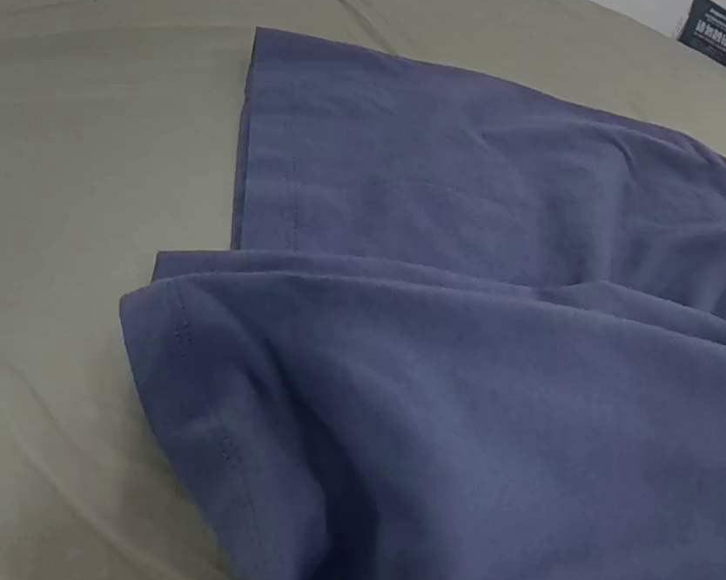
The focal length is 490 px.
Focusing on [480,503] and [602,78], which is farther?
[602,78]

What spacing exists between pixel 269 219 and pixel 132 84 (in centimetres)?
14.0

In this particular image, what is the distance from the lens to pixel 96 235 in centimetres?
16.5

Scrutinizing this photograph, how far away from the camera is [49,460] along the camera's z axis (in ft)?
0.360

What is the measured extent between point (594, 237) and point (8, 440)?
9.41 inches

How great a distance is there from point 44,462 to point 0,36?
37.6 cm

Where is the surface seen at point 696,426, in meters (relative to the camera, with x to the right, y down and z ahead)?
(0.123, 0.042, 0.152)

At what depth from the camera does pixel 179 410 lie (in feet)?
0.397

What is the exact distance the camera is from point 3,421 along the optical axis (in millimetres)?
113

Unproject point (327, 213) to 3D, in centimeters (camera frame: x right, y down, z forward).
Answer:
(-1.3, -3.0, 19.2)

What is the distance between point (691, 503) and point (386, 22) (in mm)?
375

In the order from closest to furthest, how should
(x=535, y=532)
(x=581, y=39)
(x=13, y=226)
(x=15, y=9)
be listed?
1. (x=535, y=532)
2. (x=13, y=226)
3. (x=15, y=9)
4. (x=581, y=39)

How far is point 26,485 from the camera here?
0.104 metres

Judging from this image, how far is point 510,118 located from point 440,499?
228 millimetres

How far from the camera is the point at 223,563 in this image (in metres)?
0.105

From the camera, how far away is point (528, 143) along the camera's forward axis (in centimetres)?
25.8

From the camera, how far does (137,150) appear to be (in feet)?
0.663

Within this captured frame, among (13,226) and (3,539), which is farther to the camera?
(13,226)

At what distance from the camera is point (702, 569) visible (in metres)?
0.127

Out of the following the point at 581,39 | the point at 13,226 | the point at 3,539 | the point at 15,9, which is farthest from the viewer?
the point at 581,39

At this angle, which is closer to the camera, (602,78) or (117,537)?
(117,537)

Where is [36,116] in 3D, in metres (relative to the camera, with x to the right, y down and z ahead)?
(-0.163, -0.100, 0.215)

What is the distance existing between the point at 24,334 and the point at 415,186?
0.164 meters
